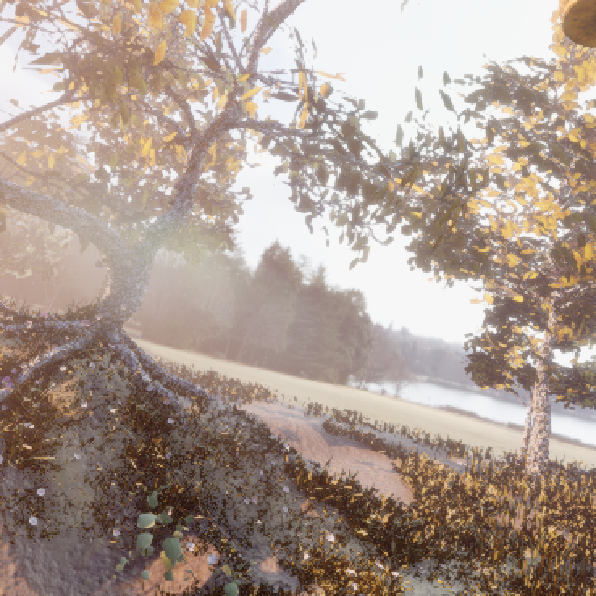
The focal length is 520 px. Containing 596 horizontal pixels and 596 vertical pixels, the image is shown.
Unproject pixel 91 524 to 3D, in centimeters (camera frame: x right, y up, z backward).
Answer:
(-585, -633, -1475)

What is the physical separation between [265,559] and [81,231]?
1503cm

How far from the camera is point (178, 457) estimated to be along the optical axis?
58.8 feet

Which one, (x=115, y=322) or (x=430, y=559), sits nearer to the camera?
(x=430, y=559)

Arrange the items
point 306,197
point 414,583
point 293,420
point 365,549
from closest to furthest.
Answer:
point 414,583
point 365,549
point 306,197
point 293,420

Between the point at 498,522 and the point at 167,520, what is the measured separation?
1675cm

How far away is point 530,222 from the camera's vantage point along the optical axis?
1182 inches

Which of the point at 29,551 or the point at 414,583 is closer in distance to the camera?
the point at 29,551

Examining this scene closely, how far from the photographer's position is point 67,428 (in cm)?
1668

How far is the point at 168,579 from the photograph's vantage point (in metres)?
13.7

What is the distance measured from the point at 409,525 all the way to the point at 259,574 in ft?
21.2

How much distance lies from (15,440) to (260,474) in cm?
802

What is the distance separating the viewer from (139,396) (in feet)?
62.8

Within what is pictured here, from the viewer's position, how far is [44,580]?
1284cm

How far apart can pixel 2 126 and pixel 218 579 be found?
1995 cm

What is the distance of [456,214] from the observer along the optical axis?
1782 centimetres

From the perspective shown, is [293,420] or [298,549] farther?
[293,420]

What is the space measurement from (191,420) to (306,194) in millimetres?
17302

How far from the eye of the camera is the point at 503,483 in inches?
1207

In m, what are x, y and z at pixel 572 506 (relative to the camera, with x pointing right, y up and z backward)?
(14.83, -11.22, -29.23)

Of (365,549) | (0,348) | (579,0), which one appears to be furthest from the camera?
(0,348)

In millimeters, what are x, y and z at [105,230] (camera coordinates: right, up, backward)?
(-8606, 3063, -22632)

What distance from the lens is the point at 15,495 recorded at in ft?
44.1
